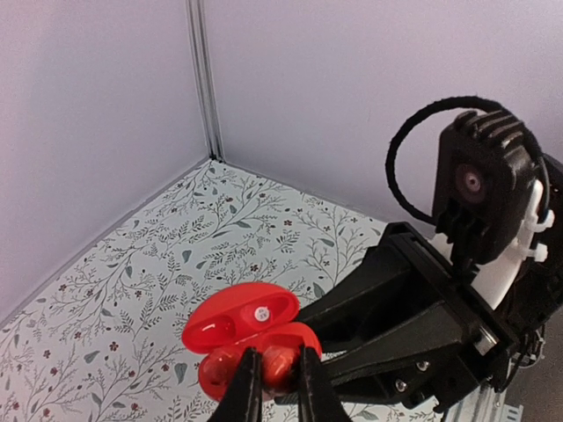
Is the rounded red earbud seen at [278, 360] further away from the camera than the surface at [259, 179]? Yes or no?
No.
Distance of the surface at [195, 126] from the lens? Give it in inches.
It's 30 inches away.
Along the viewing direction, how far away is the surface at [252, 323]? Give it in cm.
Around 11 centimetres.
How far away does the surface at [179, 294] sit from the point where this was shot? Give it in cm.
Around 48 centimetres.
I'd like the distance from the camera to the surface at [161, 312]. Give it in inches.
Its depth is about 18 inches.
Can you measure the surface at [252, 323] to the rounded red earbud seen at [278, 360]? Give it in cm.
It's about 2 centimetres.
